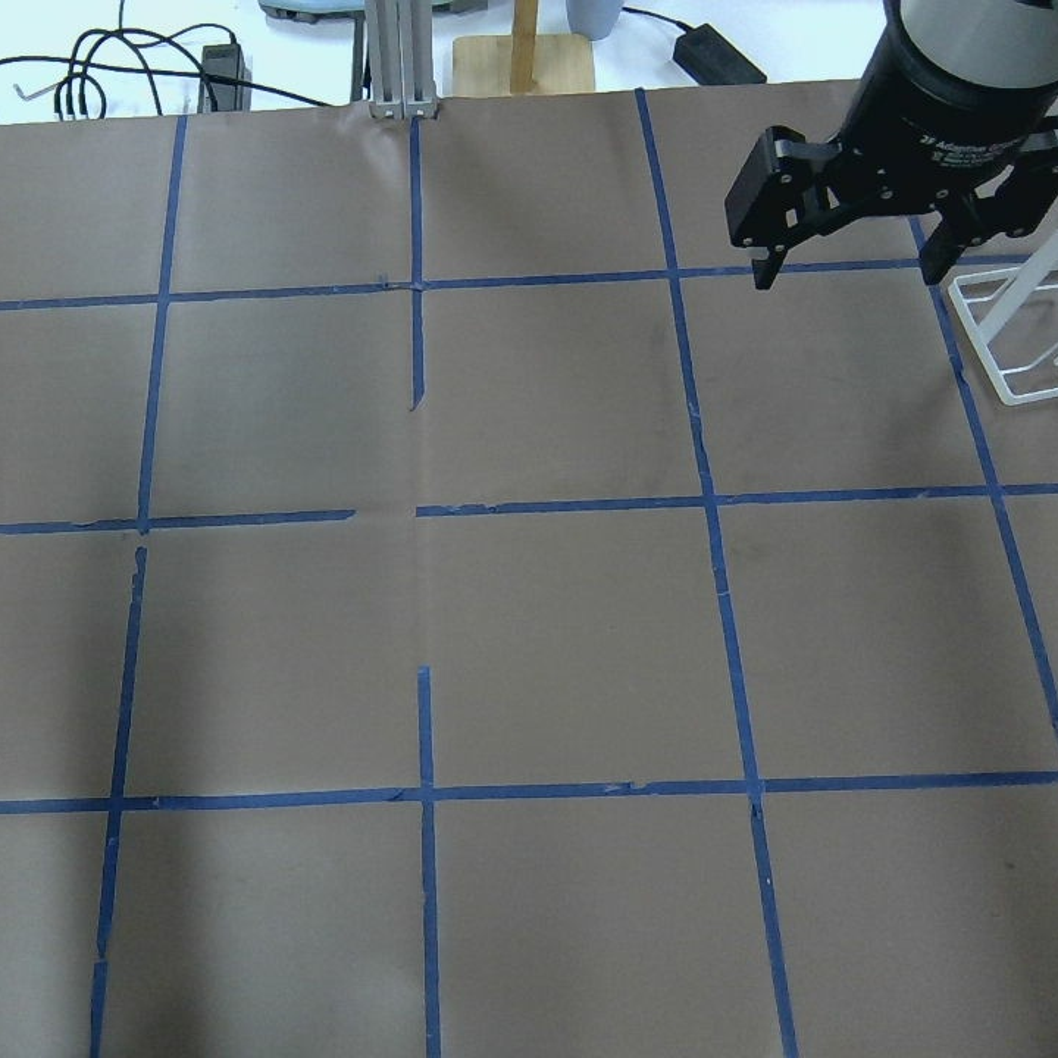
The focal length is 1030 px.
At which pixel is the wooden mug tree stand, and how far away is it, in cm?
(523, 62), 114.9 cm
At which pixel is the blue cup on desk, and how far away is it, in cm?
(594, 19), 117.9 cm
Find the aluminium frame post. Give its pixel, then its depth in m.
(401, 77), 1.018 m
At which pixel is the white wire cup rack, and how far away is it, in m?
(1046, 328), 0.915 m
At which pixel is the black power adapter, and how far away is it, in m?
(701, 52), 1.160 m
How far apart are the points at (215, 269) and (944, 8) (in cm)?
72.9
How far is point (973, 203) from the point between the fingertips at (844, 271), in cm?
7.6
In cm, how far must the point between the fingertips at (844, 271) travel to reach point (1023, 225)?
8.7
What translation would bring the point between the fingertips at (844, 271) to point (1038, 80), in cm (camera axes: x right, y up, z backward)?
-0.3, 2.8, 17.8
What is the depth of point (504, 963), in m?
0.734
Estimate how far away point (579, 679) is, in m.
0.815
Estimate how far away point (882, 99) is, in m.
0.429
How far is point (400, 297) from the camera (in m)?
0.980
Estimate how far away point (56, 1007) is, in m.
0.740
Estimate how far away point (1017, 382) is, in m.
0.904
